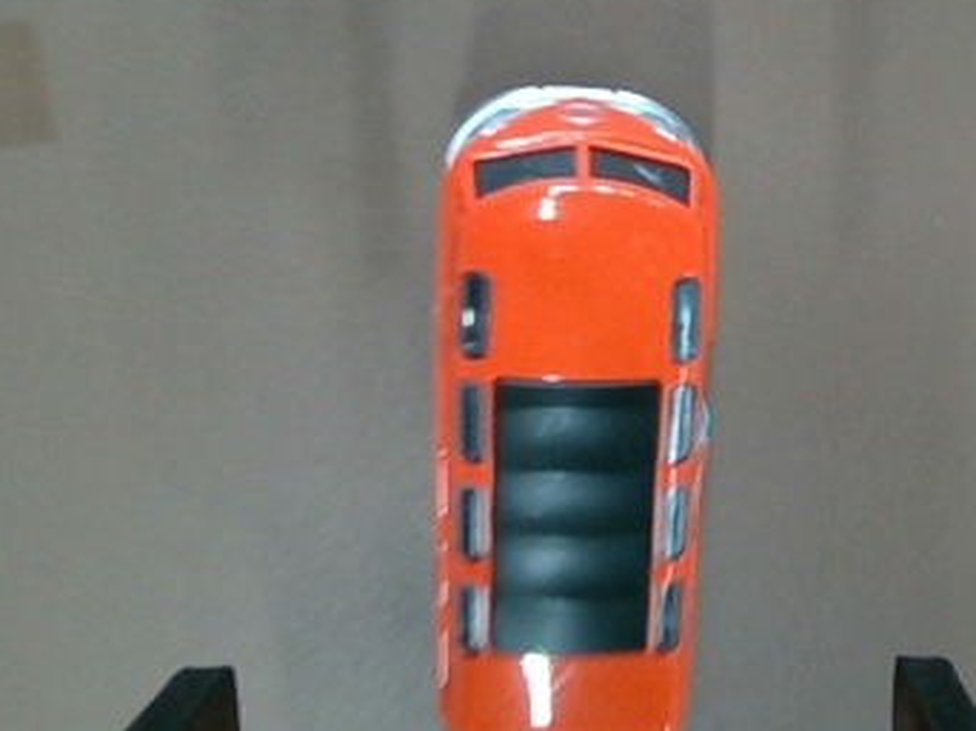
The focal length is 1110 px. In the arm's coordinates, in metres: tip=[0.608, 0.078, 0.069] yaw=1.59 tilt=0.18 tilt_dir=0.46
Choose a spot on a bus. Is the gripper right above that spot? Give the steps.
Bus: pixel (572, 486)
Where the gripper would land: (570, 596)
Gap right in the image ≈ 0.001 m
Gap up in the image ≈ 0.019 m
Image right, in the arm's axes = (cos(yaw), sin(yaw)) = (cos(1.59), sin(1.59)) = (-0.019, 1.000)
Image up, in the arm's axes = (-sin(yaw), cos(yaw)) = (-1.000, -0.019)
Move = gap right × image right + gap up × image up = 0.001 × (-0.019, 1.000) + 0.019 × (-1.000, -0.019) = (-0.019, 0.001) m
Target = tip + move = (0.608, 0.078) + (-0.019, 0.001) = (0.589, 0.079) m
Length of the move = √((-0.019)² + 0.001²) = 0.019 m
Lined up (within 0.02 m)? 0.019 < 0.02, so yes
